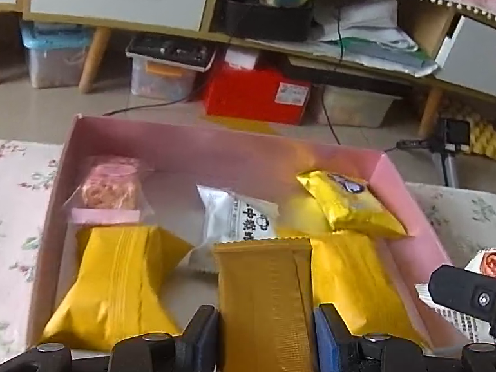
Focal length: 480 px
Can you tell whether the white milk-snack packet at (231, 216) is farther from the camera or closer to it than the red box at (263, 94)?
closer
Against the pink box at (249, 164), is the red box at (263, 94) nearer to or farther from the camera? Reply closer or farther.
farther
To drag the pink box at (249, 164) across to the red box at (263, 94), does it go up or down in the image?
up
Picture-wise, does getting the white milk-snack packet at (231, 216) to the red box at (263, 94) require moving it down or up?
up
